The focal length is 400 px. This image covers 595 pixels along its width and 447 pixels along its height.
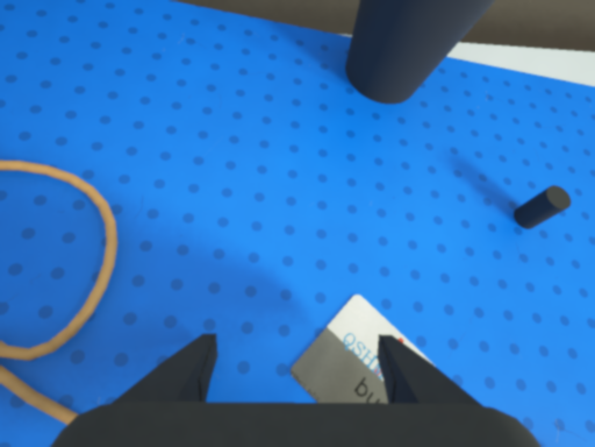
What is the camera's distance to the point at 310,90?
264 mm

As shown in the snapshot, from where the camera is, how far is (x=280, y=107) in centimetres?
25.3

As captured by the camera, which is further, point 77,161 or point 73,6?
point 73,6

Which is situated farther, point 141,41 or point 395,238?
point 141,41

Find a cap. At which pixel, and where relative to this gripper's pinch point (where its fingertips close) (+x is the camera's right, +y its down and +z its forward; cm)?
[542,207], offset (14.1, -6.3, 5.5)

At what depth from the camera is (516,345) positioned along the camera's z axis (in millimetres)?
217

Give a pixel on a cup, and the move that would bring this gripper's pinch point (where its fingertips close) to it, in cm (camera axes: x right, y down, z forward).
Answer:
(404,43), offset (5.9, -15.3, 4.4)

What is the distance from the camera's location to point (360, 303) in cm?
20.8

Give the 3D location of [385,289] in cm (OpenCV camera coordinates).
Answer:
(4.7, 3.5, 21.5)

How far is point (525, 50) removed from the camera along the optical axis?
332 millimetres

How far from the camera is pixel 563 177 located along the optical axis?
10.87 inches

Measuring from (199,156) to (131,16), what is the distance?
4.48 inches

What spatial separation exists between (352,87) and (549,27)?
0.601 metres

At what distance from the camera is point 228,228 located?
21.2 cm

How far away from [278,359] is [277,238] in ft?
0.203

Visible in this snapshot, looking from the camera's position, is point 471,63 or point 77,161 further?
point 471,63

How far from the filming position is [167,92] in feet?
0.790

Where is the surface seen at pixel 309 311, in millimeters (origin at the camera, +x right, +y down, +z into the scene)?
(6, 44, 202)

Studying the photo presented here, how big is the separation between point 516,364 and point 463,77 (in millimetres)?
203
